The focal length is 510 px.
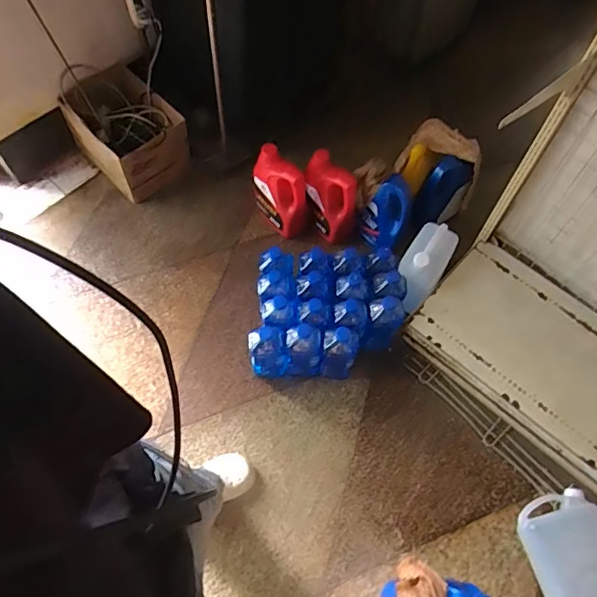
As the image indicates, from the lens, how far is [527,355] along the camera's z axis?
1470 mm

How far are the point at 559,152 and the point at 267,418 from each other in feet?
3.574

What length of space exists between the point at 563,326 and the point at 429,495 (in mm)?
640

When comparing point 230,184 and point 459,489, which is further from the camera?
point 230,184

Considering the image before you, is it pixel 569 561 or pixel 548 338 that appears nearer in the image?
pixel 569 561

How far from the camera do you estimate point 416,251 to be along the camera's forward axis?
1521 mm

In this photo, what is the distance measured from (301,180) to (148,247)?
60.9 centimetres

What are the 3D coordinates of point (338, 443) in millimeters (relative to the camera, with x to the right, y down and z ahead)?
(119, 431, 1512)

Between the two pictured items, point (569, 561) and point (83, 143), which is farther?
point (83, 143)

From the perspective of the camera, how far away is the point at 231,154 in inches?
79.33

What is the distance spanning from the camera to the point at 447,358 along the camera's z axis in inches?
57.26

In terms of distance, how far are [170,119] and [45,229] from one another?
0.605m

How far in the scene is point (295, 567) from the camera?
1.339 m

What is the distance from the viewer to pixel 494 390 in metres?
1.418

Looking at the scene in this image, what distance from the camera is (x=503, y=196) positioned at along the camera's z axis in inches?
60.06

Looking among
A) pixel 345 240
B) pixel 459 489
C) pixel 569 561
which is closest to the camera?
pixel 569 561

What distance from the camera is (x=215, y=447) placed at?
1496 mm

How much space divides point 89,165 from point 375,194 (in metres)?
1.114

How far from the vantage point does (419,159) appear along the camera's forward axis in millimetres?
1768

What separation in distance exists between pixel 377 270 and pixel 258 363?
0.455 meters

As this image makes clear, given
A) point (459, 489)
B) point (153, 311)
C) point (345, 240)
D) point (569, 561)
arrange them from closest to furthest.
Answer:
1. point (569, 561)
2. point (459, 489)
3. point (153, 311)
4. point (345, 240)

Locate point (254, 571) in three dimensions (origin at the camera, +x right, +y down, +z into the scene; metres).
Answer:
(-0.117, 0.716, 1.337)

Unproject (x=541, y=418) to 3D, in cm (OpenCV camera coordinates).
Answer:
(66.1, 32.6, 138.6)
